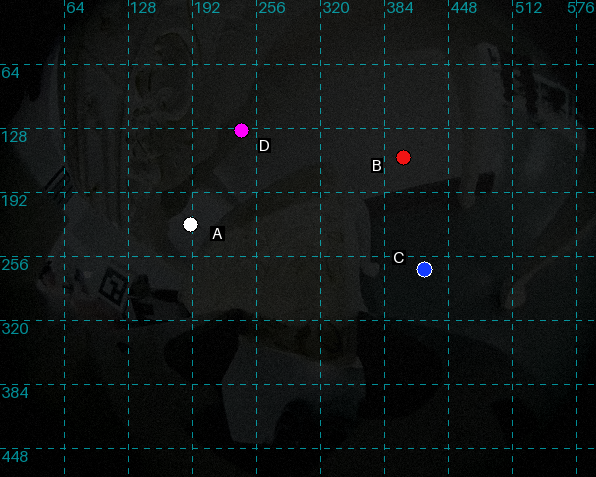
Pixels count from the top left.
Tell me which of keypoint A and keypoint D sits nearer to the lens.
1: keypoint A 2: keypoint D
2
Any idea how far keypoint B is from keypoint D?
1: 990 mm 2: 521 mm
2
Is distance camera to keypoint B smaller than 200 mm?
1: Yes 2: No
2
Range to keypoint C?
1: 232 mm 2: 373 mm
2
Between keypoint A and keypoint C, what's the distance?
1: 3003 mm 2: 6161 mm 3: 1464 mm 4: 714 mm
3
